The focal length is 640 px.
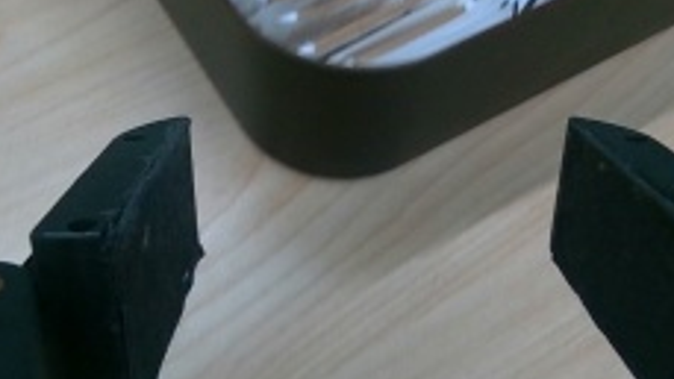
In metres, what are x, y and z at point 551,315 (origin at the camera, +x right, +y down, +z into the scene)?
(0.071, 0.042, 0.211)

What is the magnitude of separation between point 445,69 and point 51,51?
0.154 m

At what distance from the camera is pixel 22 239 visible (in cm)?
20.7

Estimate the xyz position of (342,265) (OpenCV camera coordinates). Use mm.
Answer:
(2, 25, 213)

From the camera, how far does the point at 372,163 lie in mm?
222

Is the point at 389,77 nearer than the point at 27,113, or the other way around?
the point at 389,77

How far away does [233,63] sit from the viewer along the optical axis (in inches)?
8.12

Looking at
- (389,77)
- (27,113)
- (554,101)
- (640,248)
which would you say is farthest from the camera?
(554,101)

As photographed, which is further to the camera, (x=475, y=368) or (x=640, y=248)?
(x=475, y=368)

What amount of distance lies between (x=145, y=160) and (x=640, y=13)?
0.219 meters

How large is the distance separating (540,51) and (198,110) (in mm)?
124

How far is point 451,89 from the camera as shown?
20.4cm

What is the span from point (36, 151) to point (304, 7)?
107 mm

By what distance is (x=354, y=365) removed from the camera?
0.198m

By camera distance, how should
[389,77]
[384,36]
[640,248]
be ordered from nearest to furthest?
[640,248] → [389,77] → [384,36]

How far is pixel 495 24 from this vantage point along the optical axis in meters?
0.188

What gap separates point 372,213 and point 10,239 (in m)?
0.120

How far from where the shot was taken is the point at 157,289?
0.292 ft

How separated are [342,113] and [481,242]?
70 millimetres

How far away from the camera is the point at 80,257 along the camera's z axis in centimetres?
7.3

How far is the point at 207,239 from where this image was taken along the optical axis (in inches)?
8.38

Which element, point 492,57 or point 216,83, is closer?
point 492,57

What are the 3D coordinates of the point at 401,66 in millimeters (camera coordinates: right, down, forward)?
(18, -34, 176)
